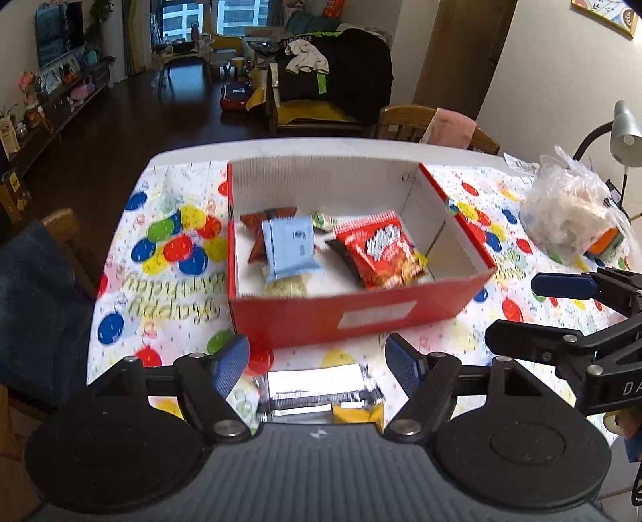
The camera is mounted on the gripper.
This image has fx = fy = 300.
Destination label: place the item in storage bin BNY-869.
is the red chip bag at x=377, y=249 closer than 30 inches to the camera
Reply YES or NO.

YES

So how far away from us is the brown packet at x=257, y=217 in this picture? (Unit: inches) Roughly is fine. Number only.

15

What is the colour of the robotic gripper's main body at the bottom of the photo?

Black and dark grey

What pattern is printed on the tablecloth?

Colourful balloons with birthday lettering

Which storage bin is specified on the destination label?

The destination label specifies storage bin BNY-869.

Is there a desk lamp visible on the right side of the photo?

Yes, a desk lamp is visible on the right side.

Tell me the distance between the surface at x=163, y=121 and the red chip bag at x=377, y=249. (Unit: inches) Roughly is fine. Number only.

103

